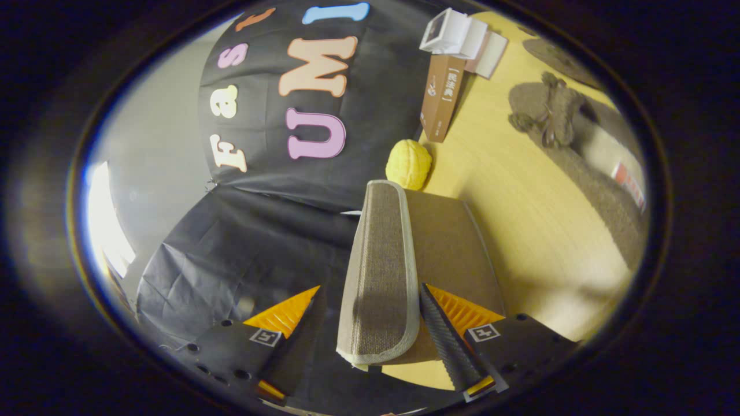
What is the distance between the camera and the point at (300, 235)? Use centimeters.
About 93.7 centimeters.
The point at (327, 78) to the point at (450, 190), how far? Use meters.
About 0.711 meters.
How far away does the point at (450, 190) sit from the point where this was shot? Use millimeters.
About 385 millimeters.
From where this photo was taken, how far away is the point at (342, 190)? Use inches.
About 41.7 inches.
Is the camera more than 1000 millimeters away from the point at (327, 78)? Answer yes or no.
No.
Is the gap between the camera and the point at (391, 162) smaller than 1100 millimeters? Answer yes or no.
Yes.
